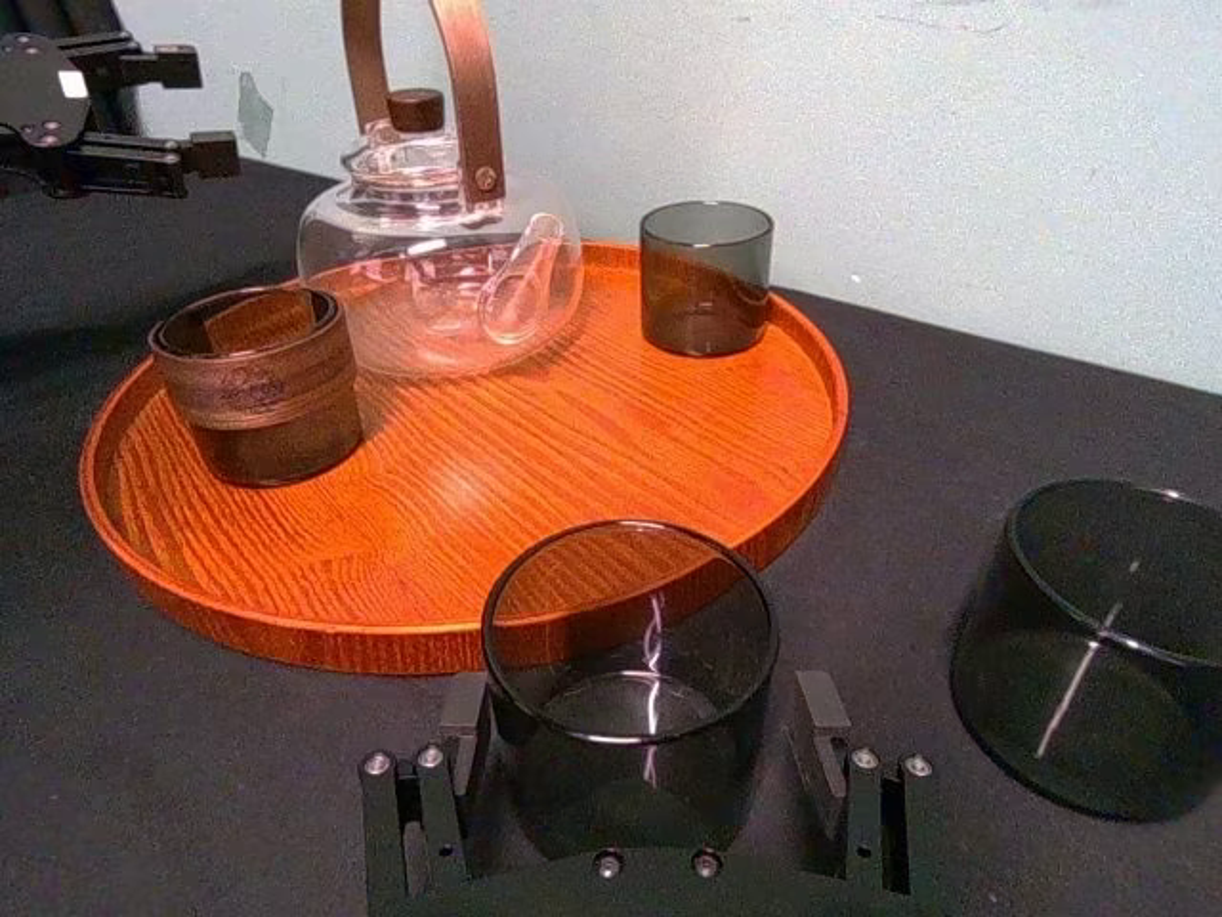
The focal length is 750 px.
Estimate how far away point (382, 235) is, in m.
0.339
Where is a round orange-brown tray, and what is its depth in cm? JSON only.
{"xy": [358, 568], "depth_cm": 26.2}
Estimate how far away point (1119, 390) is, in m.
0.349
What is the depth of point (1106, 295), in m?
0.366
